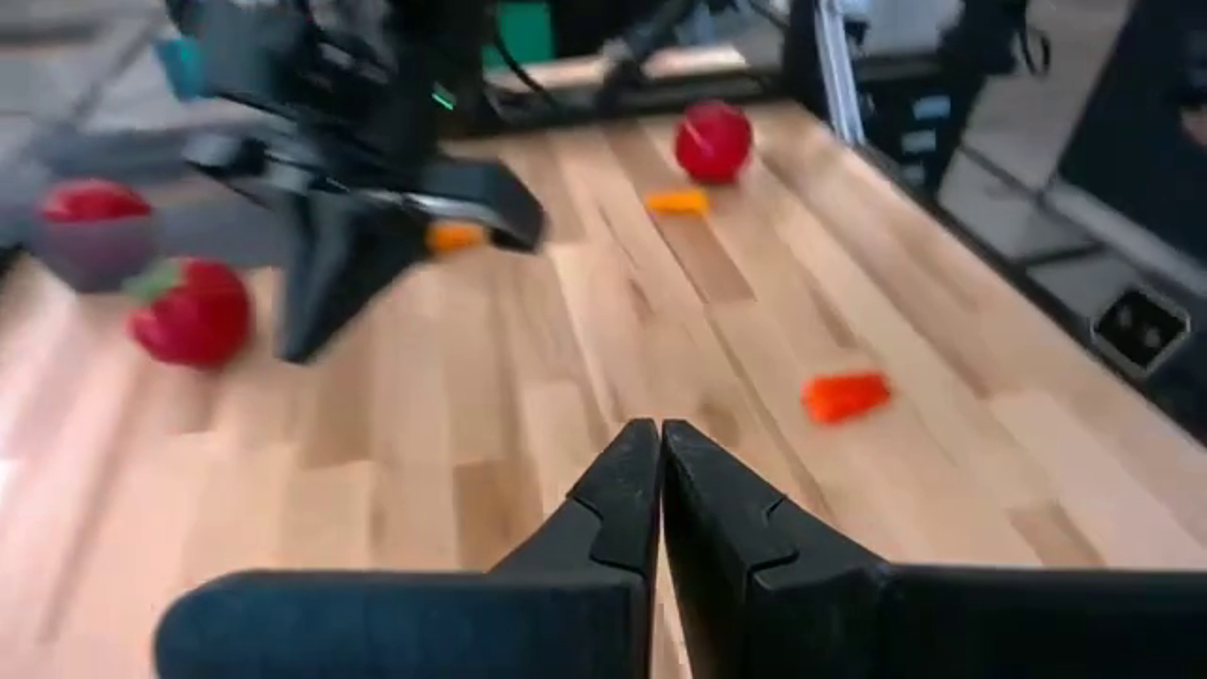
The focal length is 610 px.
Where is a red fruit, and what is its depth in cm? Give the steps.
Pixel: (713, 138)
Edge pixels: (713, 102), (713, 182)
Span in the image = 182 - 102 = 80 px
Physical span: about 6.9 cm
Distance from the camera = focal length * physical span / span in the image = 610 * 6.9 / 80 = 52.6 cm
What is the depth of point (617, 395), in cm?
37.1
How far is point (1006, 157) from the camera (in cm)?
231.2
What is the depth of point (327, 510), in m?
0.316
